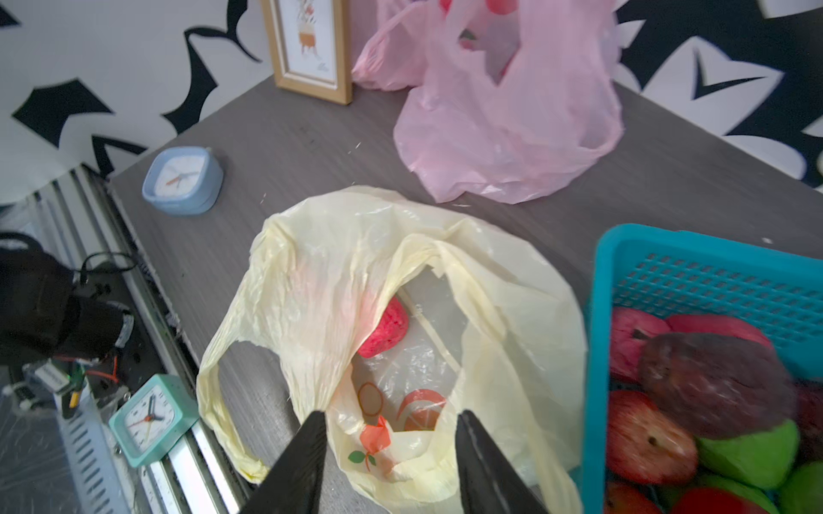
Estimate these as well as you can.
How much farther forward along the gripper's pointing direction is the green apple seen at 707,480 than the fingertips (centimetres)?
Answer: 6.0 cm.
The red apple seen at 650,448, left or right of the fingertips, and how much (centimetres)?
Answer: Right: 18.9 cm.
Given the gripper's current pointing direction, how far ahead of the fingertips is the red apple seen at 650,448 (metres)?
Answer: 0.074 m.
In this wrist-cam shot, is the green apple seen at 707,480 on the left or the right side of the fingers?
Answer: Right.
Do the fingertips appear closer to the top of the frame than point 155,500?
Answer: Yes.
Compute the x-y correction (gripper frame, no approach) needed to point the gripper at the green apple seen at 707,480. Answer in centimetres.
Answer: Right: 22.4 cm and down: 14.2 cm.
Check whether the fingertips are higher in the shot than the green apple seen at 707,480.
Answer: Yes.
